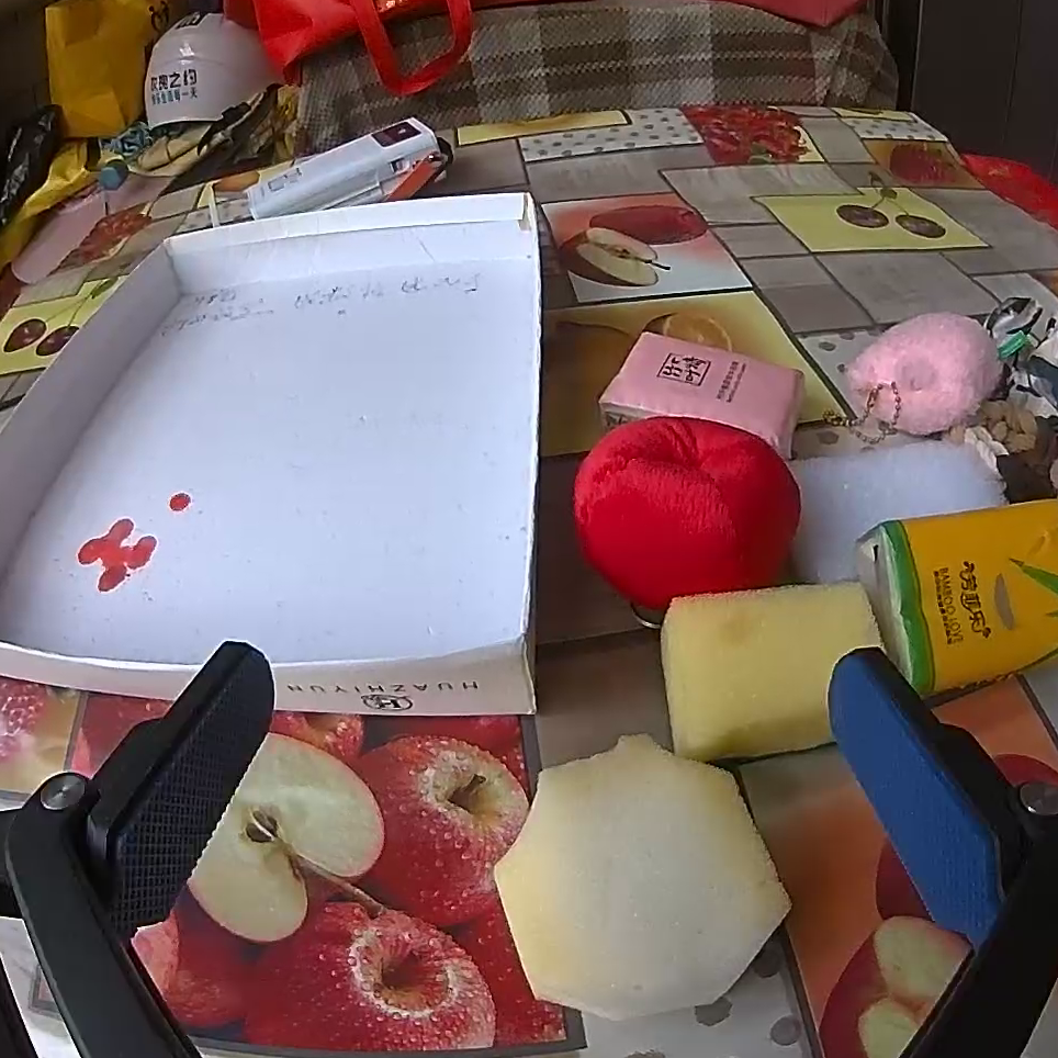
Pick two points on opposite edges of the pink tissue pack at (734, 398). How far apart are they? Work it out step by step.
Physical size ≈ 7.3 cm
Endpoints: (615, 376), (800, 410)
Apparent size = √((800 - 615)² + (410 - 376)²) = 188 px
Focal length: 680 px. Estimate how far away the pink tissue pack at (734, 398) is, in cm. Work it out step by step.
Distance from the camera = focal length · physical size / apparent size = 680 · 7.3 / 188 = 26.4 cm
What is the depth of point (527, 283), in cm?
36.7
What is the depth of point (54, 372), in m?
0.276
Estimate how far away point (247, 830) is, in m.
0.160
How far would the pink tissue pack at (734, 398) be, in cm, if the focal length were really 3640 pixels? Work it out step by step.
Distance from the camera = focal length · physical size / apparent size = 3640 · 7.3 / 188 = 141.3 cm
